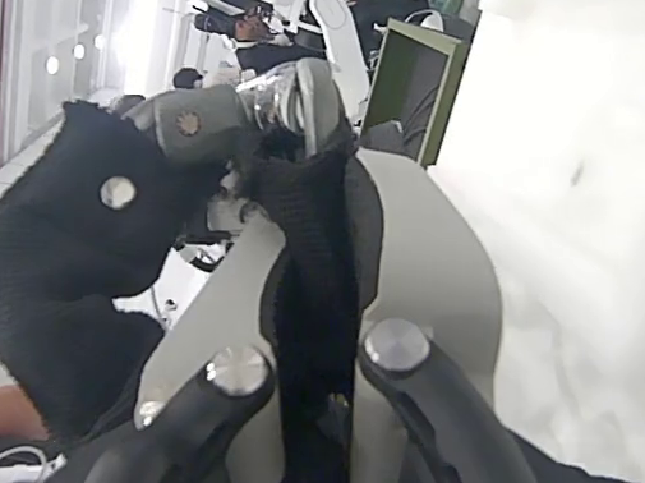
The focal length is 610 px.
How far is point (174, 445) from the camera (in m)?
0.078
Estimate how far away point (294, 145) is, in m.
0.122
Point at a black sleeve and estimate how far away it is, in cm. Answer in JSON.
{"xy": [49, 263], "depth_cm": 10.9}
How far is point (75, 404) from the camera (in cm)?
10.6
